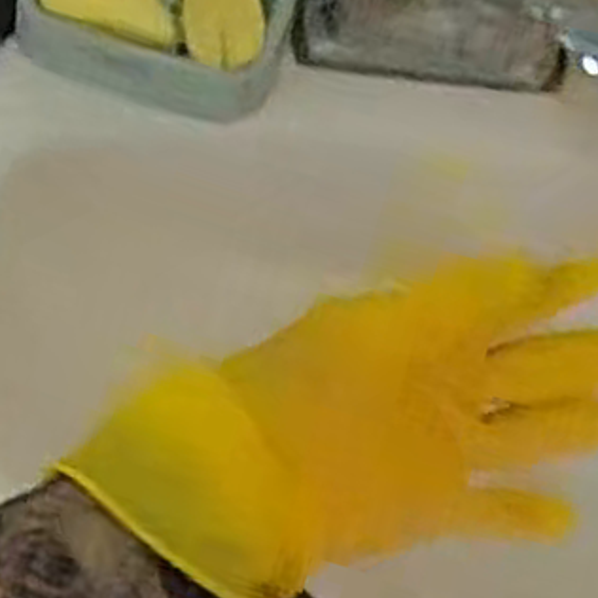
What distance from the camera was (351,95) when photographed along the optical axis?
0.64 meters

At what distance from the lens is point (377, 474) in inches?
17.25

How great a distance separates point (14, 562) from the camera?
36.2cm

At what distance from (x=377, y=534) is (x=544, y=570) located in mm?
170

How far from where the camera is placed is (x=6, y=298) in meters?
0.59

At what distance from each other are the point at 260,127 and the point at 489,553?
0.695ft

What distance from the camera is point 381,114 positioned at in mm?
640

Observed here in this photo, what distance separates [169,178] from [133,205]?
2.0 cm

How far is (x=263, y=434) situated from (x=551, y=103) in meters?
0.31

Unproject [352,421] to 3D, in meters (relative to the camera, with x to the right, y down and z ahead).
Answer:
(0.016, 0.037, 0.424)

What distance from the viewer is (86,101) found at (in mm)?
616

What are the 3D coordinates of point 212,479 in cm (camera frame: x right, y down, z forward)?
(-2.5, 5.3, 40.2)

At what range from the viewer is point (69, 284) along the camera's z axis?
599 millimetres

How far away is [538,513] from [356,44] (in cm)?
25.0

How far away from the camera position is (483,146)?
2.106 ft

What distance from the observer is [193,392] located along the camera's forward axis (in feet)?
1.34

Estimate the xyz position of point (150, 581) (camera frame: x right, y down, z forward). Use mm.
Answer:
(-41, 78, 378)
